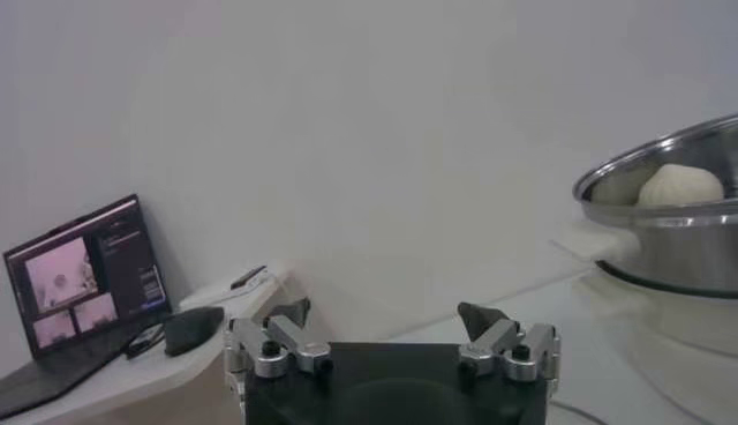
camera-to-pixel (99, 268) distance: 77.1 cm
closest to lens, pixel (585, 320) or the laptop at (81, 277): pixel (585, 320)
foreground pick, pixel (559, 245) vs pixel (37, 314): pixel (559, 245)
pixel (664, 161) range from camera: 44.5 cm
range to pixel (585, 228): 36.2 cm
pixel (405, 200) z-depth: 69.4 cm
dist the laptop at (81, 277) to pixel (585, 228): 91.6 cm
